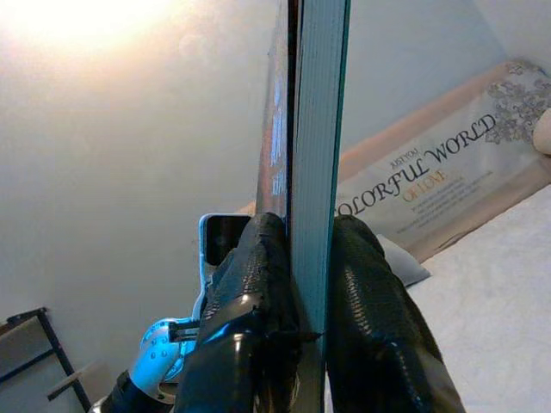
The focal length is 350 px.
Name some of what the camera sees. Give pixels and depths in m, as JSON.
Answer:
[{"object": "headboard cushion", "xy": [448, 184], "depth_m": 1.177}]

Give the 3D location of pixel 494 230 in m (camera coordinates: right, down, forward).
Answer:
(0.666, 0.079, 1.055)

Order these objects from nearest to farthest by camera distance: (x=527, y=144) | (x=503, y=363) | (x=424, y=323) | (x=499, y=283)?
(x=424, y=323) < (x=503, y=363) < (x=499, y=283) < (x=527, y=144)

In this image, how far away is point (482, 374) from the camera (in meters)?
0.534

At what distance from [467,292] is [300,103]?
0.890 metres

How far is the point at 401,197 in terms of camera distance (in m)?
1.193

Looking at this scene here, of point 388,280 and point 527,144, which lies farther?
point 527,144

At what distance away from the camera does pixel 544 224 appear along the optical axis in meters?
0.908

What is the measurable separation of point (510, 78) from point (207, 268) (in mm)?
1379

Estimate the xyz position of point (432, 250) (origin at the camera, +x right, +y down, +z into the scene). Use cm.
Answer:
(51.4, 15.3, 113.7)

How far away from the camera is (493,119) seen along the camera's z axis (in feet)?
3.960

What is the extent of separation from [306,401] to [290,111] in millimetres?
61

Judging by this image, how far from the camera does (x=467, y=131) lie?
121.1cm

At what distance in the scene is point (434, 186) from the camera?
1.184 meters

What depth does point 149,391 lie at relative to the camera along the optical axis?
32.2cm

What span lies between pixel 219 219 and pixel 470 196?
3.630ft

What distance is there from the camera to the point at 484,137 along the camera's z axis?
3.929ft
